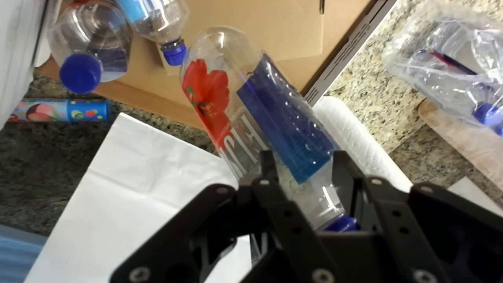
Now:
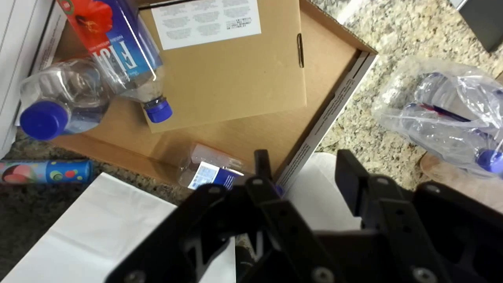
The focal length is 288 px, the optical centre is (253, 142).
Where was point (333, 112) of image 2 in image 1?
[345, 58]
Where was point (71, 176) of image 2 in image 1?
[91, 115]
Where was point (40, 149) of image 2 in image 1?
[57, 88]
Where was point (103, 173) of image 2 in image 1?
[121, 113]
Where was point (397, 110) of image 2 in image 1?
[407, 58]
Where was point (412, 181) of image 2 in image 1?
[408, 124]
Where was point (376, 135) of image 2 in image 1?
[382, 80]
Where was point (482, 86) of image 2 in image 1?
[496, 40]
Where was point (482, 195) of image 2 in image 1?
[470, 141]
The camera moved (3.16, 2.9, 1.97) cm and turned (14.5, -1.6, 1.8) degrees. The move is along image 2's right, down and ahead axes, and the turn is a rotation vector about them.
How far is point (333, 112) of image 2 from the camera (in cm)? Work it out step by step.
In image 1: (345, 58)
Lens distortion: small
Corrected for the turn = (345, 58) rotated by (-14.5, 1.6, -1.8) degrees = (349, 130)
Parallax in y = 130 - 112 = 18 px
Pixels from centre = 130 - 142 = -12 px
Depth = (focal length * move down - pixels from centre * move ahead) / parallax = (288 * 2.9 - (-12) * 1.97) / 18 = (835.2 - (-23.64)) / 18 = 858.84 / 18 = 47.7 cm
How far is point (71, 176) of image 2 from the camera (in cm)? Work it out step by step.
In image 1: (91, 115)
Lens distortion: small
Corrected for the turn = (91, 115) rotated by (-14.5, 1.6, -1.8) degrees = (100, 193)
Parallax in x = 100 - 71 = 29 px
Pixels from centre = 100 - 253 = -153 px
Depth = (focal length * move right - pixels from centre * move ahead) / parallax = (288 * 3.16 - (-153) * 1.97) / 29 = (910.08 - (-301.41)) / 29 = 1211.49 / 29 = 41.8 cm
